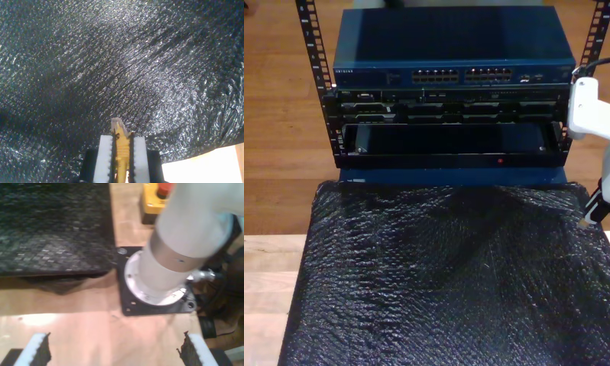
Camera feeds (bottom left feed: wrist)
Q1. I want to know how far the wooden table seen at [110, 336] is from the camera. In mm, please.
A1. 396mm

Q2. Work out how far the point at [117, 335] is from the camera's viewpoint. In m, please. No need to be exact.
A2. 0.40m

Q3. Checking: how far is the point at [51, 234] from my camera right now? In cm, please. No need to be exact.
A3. 35cm

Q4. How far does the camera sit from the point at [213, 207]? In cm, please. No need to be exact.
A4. 23cm

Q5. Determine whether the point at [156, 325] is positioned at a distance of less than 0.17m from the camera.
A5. no

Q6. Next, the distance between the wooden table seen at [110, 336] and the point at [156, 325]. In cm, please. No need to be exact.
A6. 8cm

